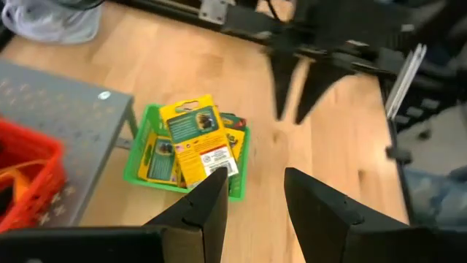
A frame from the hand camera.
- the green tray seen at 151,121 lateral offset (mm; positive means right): -131
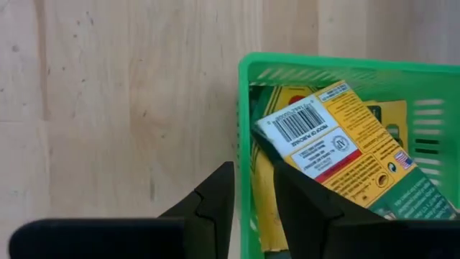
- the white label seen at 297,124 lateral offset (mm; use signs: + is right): 24
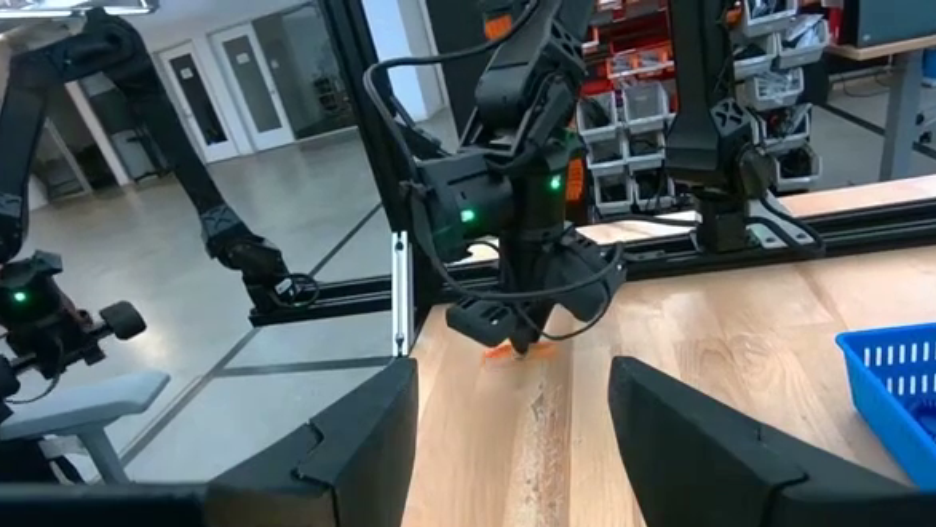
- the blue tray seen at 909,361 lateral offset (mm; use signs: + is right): 302
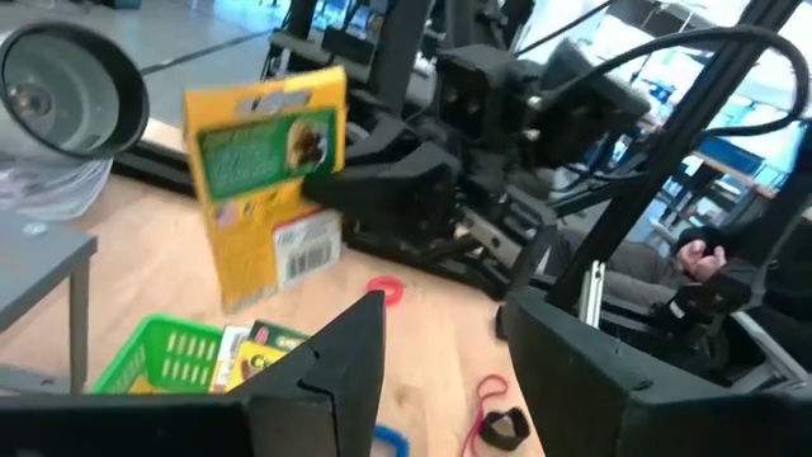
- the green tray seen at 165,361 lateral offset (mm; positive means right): -192
